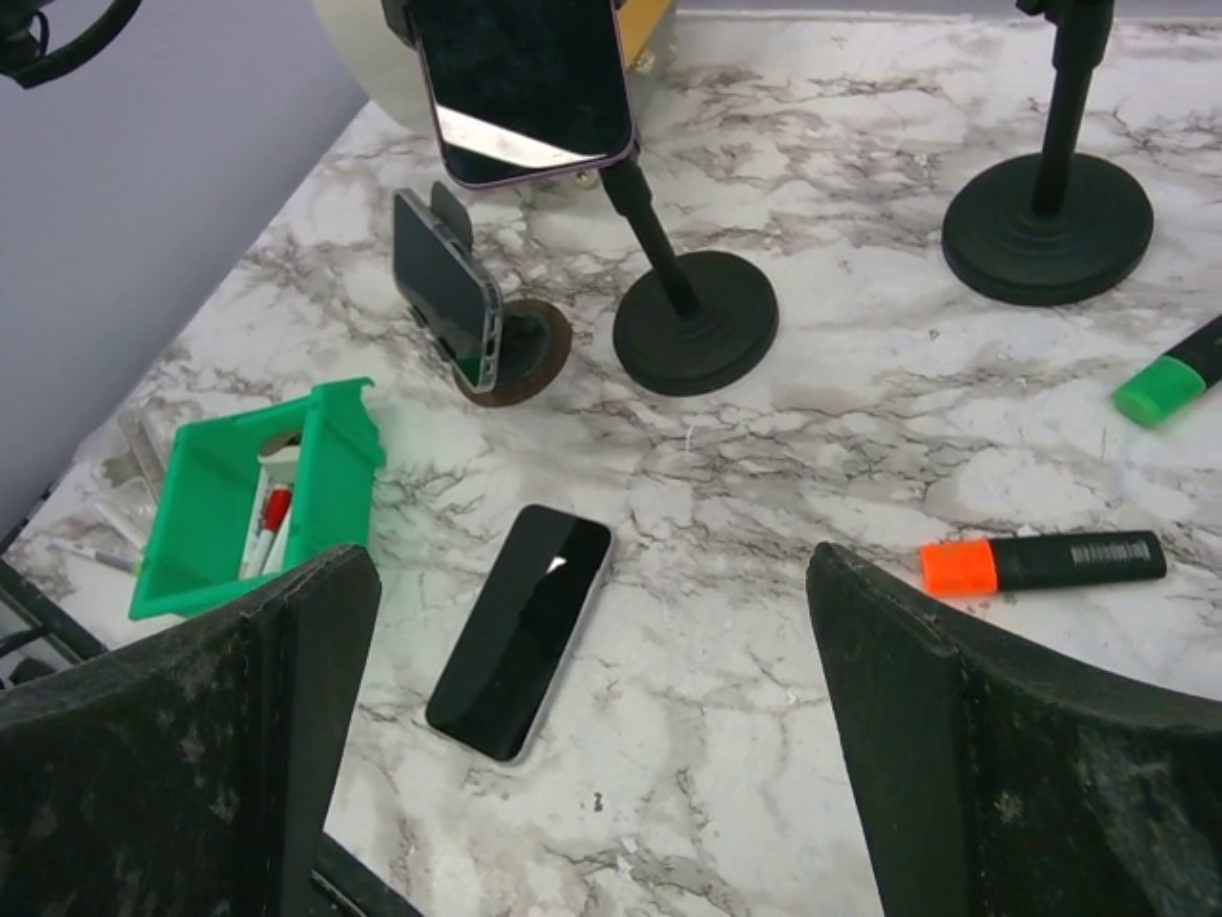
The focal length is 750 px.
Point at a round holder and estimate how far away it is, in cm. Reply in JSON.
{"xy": [1016, 256], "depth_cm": 43.7}
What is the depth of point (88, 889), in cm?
7.1
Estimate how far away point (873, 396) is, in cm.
44.4
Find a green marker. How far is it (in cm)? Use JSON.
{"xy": [1186, 371], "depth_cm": 37.5}
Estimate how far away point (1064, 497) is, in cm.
38.1
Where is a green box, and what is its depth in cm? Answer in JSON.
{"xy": [193, 554], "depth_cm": 49.4}
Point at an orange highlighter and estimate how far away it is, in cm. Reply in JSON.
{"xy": [1093, 558], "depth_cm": 35.0}
